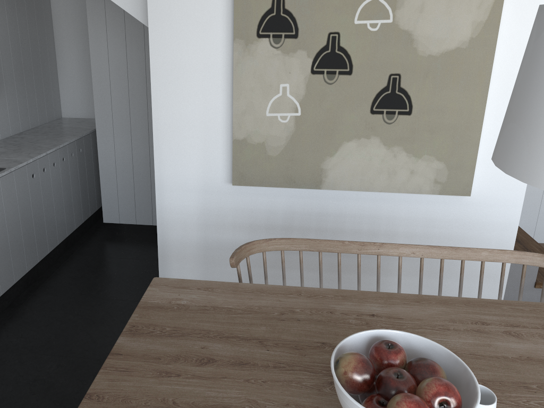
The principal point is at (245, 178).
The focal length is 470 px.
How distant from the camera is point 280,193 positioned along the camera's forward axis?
2704mm

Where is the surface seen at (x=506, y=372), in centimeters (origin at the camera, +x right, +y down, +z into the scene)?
(72, 53, 128)

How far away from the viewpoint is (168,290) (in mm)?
1662

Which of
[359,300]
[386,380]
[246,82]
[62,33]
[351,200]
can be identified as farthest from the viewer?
[62,33]

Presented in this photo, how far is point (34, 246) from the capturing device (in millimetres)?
3411

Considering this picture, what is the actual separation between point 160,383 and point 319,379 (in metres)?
0.42

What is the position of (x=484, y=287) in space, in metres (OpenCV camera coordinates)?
(1.40, 0.64, 2.74)

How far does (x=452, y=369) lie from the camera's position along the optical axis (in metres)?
1.10

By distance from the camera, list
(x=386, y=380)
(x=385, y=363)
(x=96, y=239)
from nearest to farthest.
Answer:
1. (x=386, y=380)
2. (x=385, y=363)
3. (x=96, y=239)

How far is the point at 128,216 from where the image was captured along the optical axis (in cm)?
419

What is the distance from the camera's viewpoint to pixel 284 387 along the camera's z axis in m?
1.22

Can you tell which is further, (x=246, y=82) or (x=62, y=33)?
(x=62, y=33)

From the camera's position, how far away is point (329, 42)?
2.38 m

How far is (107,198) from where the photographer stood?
4158 mm

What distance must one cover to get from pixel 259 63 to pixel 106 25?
184cm

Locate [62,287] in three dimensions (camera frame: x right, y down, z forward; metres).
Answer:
(-1.31, 0.78, 3.36)

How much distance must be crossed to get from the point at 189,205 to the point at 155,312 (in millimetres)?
1283

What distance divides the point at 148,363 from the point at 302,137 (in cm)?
155

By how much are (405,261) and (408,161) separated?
0.63m

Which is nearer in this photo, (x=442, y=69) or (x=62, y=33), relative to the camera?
(x=442, y=69)

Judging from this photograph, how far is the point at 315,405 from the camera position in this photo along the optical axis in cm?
116

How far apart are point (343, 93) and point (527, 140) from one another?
5.53ft

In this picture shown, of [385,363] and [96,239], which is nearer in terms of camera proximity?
[385,363]
